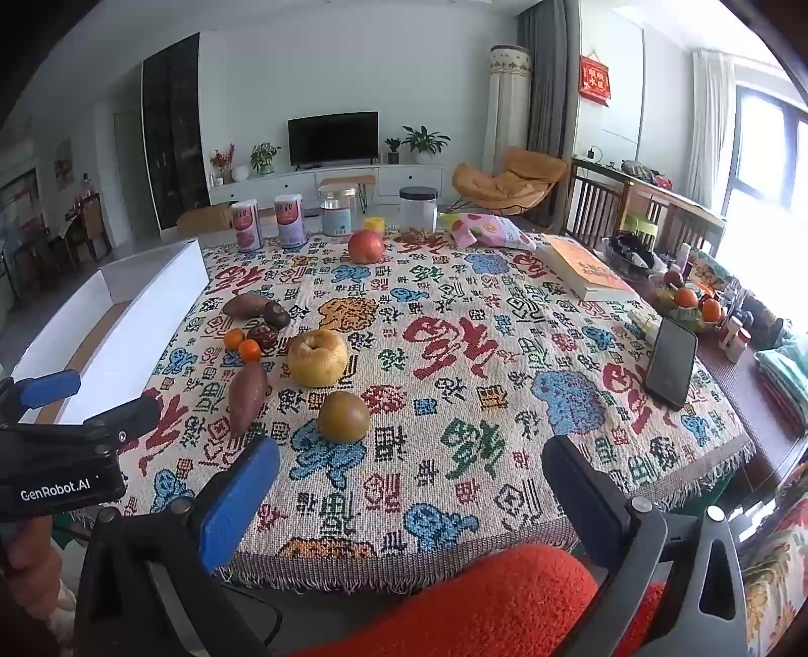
Input: Is the claim 'the round fruit at (343, 420) is nearer the camera than the book' true?
Output: yes
Input: Suppose a depth sensor's output is colored so far things are bright and near things are dark. Which of the book or the round fruit at (343, 420) shows up brighter?
Output: the book
Input: I want a half-size crop that includes the book. Which half do I discard, right or left?
Output: left
Input: From the camera's viewpoint, would 'go right of the book' be a good hint for finding the round fruit at (343, 420)?
Output: no
Input: If the image is read out row by row starting from the top, is the round fruit at (343, 420) reached after the book?
Output: yes
Input: Sliding the phone straight sideways out of the frame, which way is the shorter trip, right or left?
Output: right
